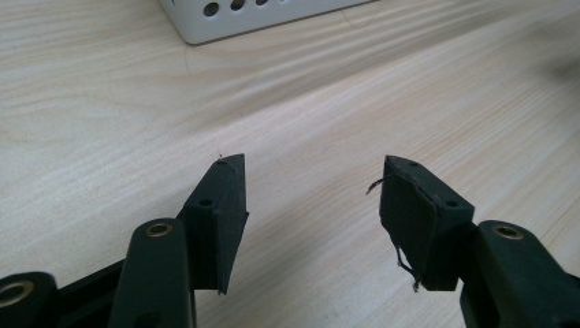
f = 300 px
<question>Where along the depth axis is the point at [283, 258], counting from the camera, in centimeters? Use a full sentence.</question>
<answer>The range from the camera to the point at [283, 258] is 12.9 centimeters.</answer>
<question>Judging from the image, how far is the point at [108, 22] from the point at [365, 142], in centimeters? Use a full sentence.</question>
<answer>distance from the point at [108, 22] to the point at [365, 142] is roughly 15.5 centimeters</answer>
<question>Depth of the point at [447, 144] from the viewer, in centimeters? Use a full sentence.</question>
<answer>The point at [447, 144] appears at a camera distance of 17.9 centimeters.</answer>
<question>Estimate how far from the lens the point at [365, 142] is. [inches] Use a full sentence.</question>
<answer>From the lens, the point at [365, 142] is about 6.5 inches away.</answer>
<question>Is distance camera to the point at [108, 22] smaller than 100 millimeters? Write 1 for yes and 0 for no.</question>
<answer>0</answer>
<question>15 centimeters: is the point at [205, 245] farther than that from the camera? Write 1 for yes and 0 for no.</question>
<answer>0</answer>
